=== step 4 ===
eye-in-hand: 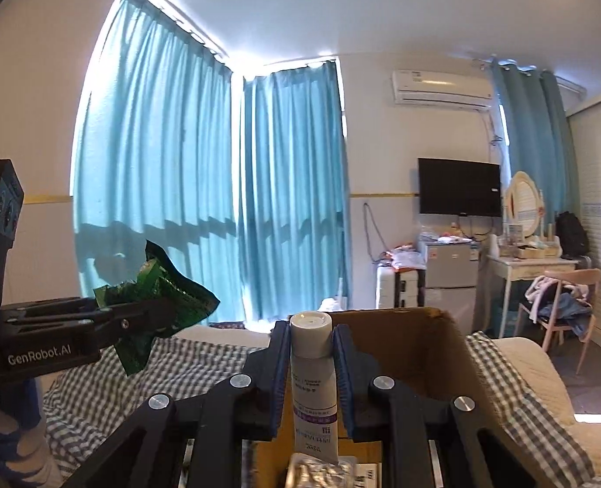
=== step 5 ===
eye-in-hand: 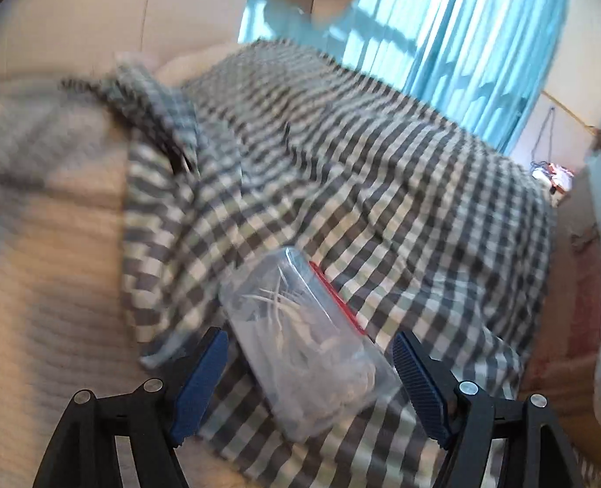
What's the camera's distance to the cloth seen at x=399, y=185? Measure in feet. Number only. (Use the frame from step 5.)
0.8
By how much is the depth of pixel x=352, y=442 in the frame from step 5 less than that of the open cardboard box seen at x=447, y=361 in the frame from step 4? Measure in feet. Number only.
0.6
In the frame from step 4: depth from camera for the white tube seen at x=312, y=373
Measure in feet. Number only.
0.4
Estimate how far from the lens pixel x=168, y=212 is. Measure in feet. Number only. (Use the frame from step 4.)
4.6
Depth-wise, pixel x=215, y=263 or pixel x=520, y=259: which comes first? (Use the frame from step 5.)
pixel x=215, y=263
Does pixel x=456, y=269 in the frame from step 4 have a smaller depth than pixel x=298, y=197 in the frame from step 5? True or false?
False.
